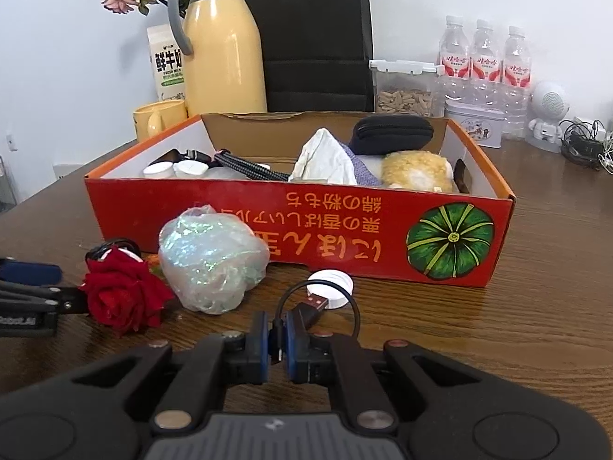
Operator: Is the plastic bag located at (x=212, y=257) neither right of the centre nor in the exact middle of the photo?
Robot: Yes.
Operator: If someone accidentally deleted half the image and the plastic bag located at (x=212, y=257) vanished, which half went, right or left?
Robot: Left.
